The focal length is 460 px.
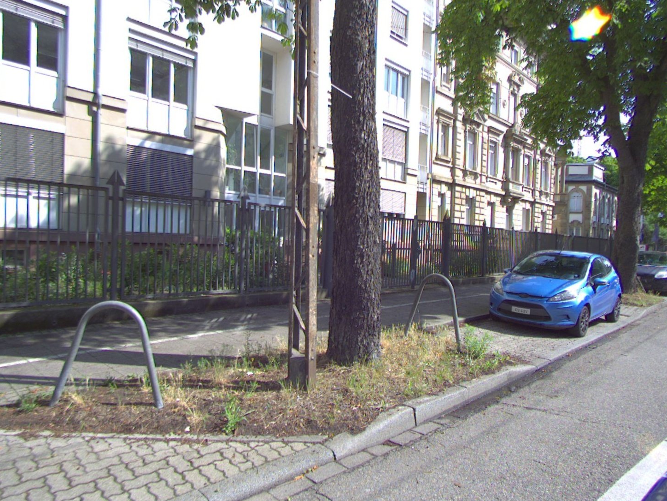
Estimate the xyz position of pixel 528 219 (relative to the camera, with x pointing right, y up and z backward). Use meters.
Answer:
(14.81, 2.24, -35.79)

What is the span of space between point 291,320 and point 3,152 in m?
8.62

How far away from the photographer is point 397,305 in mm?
9735

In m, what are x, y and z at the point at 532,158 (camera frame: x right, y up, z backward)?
(14.88, 6.64, -35.16)

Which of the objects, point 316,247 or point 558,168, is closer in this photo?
point 316,247

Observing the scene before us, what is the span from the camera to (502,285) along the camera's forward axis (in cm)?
896

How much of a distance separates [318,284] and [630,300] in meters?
11.6

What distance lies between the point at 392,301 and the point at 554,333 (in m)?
3.30

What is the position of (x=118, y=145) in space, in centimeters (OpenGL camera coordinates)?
(-607, 285, -1262)

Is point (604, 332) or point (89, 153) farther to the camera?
point (89, 153)

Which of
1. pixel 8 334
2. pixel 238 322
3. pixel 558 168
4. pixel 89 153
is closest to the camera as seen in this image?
pixel 8 334

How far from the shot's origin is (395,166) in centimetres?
2264

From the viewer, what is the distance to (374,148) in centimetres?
493

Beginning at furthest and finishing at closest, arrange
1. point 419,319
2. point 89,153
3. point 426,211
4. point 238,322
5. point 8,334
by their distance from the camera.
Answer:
point 426,211
point 89,153
point 419,319
point 238,322
point 8,334

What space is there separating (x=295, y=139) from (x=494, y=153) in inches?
1162

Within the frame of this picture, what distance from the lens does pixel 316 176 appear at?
13.5 ft

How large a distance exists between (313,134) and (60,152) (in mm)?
10358

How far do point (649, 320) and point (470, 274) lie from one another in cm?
590

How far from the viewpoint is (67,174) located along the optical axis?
11661 millimetres

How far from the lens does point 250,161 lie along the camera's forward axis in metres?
20.4

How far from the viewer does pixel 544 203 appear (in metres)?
36.6

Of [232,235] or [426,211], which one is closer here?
[232,235]

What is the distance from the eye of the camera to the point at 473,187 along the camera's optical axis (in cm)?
2782
